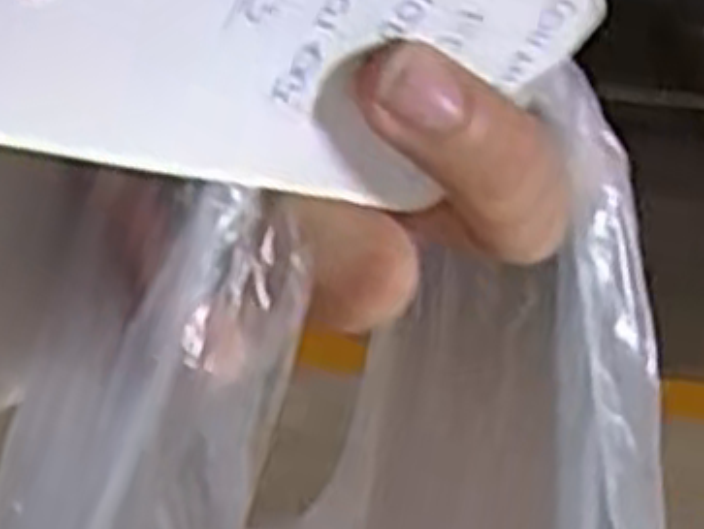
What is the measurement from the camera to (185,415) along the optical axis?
0.24 m

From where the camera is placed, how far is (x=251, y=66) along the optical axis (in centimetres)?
20.9

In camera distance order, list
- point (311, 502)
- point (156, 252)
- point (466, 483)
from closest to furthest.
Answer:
point (156, 252) < point (466, 483) < point (311, 502)

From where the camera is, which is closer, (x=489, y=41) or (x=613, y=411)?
(x=489, y=41)

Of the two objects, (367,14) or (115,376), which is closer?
(367,14)

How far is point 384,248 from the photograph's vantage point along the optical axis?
0.23 meters

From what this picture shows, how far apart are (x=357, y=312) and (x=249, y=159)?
3.2 centimetres

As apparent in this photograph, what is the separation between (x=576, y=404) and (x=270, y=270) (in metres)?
0.09

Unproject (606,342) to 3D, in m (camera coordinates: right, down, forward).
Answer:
(0.041, 0.013, 0.239)

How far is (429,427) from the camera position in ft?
1.09

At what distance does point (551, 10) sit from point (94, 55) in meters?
0.07

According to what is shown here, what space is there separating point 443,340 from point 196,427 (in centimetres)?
7.6

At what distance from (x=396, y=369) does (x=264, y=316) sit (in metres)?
0.09

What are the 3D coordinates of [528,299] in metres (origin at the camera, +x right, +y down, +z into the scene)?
(0.033, 0.006, 0.273)

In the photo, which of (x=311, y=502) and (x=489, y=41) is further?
(x=311, y=502)

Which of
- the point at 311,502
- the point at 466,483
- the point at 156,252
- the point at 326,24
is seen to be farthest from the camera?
the point at 311,502

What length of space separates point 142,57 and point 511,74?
0.200 feet

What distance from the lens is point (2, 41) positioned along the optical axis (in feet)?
0.61

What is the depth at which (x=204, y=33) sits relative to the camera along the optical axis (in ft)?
0.66

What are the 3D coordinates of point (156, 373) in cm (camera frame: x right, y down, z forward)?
(-3.2, 1.8, 23.8)

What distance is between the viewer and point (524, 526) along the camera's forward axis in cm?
34.2

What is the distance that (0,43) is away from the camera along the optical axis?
0.605 feet

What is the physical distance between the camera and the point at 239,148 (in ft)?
0.71
